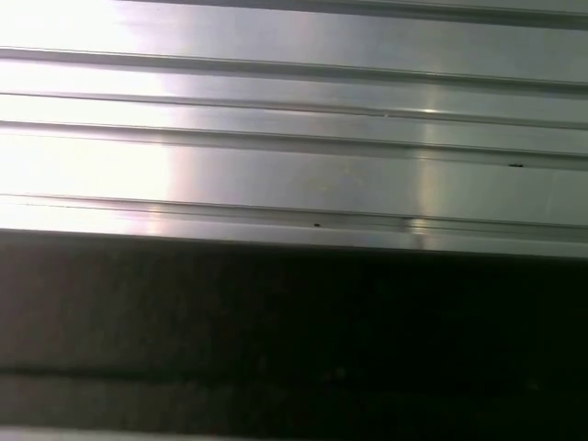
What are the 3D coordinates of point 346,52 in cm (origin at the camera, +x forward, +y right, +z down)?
(19.5, 2.9, -9.2)

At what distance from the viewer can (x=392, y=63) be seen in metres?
0.195

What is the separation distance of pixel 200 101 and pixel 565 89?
199 millimetres

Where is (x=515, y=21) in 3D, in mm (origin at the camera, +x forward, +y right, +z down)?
(197, 122, -111)

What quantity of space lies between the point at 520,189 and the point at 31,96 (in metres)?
0.274

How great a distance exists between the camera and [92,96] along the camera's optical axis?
0.643 ft

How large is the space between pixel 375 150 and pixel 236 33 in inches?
3.85

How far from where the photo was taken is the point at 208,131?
0.199 metres

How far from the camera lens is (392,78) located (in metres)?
0.196

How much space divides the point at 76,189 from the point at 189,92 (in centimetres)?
8.2

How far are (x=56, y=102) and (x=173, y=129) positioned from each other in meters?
0.065

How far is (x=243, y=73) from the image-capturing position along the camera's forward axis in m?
0.195

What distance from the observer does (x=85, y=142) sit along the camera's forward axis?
7.79 inches

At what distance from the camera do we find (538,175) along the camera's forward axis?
0.660 feet

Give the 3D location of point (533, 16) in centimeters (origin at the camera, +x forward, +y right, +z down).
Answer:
(19.7, 13.2, -11.3)

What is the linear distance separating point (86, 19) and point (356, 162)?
165 millimetres

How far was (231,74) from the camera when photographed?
0.195m

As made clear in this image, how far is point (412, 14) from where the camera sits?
0.645ft
